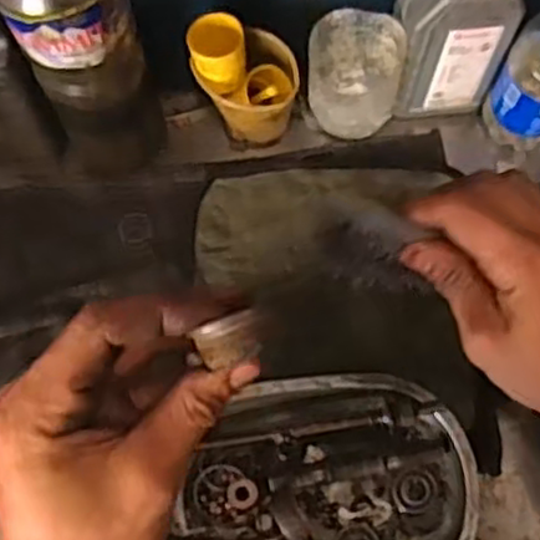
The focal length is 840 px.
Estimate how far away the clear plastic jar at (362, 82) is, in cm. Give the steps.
Edges: (356, 8), (356, 141)
Physical span ≈ 10.4 cm
Apparent span = 141 − 8 = 133 px
Distance = focal length × physical span / apparent span = 840 × 10.4 / 133 = 65.7 cm
